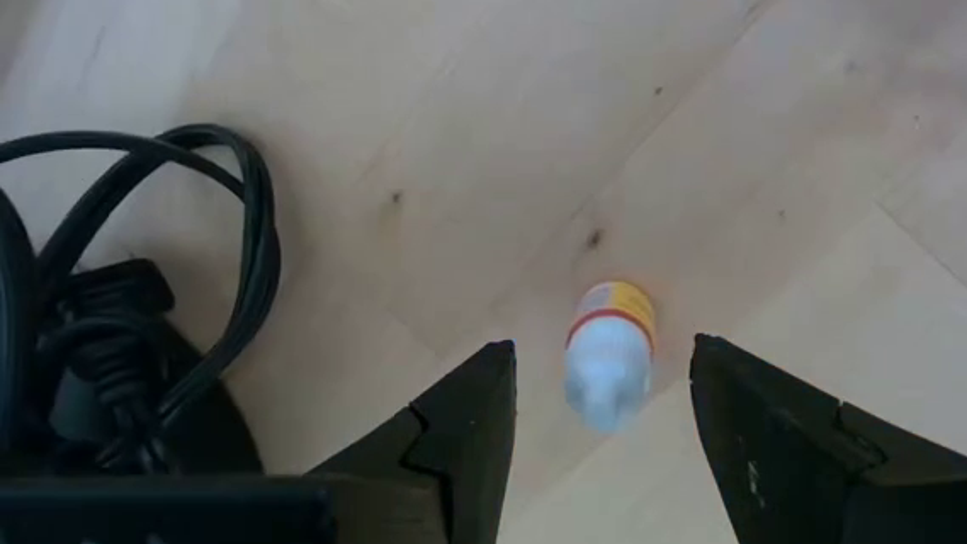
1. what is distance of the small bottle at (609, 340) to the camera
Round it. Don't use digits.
Eleven centimetres.
